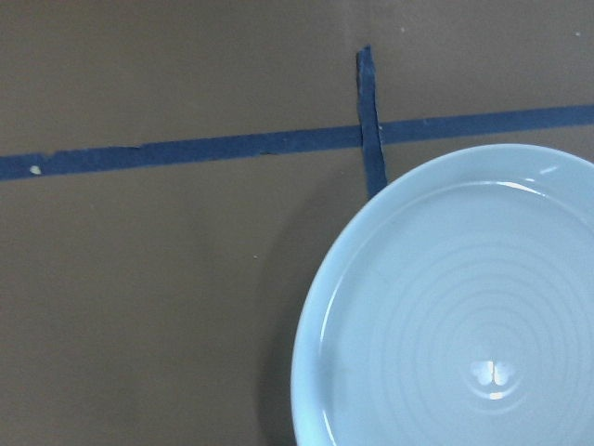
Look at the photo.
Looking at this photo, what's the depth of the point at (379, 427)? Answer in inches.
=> 7.0 inches
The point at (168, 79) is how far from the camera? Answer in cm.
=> 18.1 centimeters
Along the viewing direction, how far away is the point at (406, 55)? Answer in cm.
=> 19.8 centimeters
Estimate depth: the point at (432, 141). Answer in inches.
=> 7.8 inches
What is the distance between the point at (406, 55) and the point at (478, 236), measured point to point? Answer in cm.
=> 8.8 centimeters
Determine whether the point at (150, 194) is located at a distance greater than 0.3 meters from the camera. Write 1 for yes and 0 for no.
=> 0
